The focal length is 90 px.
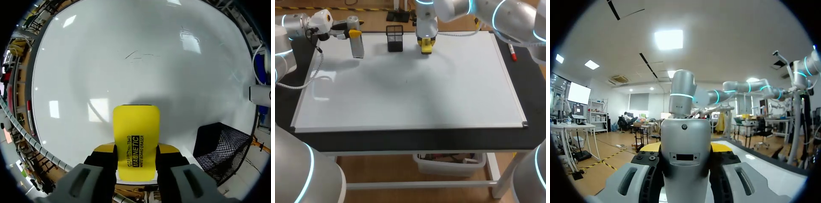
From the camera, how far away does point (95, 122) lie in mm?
145

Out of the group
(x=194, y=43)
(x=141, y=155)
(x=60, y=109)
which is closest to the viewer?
(x=141, y=155)

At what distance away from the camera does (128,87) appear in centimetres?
13.8

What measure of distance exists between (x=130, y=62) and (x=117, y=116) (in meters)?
0.09

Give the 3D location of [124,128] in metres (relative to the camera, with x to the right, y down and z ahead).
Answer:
(-0.011, 0.026, 0.086)

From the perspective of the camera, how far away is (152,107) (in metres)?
0.09

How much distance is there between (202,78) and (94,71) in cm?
18.9

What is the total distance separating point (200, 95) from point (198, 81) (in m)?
0.02

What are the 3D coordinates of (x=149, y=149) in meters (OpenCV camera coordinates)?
(0.014, 0.049, 0.084)

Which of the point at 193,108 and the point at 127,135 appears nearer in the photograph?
the point at 127,135

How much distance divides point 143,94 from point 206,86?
119mm

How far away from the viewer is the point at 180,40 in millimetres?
126

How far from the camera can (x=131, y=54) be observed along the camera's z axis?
134 millimetres

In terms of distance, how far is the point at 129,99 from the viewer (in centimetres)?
13.9

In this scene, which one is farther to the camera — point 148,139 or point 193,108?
point 193,108

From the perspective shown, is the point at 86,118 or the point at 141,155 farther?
the point at 86,118

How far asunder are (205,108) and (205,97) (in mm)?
19

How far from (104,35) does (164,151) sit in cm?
20.1

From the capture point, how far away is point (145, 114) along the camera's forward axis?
86 millimetres

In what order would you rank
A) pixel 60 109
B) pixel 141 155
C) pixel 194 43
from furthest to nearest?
1. pixel 60 109
2. pixel 194 43
3. pixel 141 155

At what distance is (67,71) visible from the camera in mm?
141

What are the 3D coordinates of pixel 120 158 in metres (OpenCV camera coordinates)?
(-0.016, 0.061, 0.085)

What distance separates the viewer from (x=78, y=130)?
0.15m
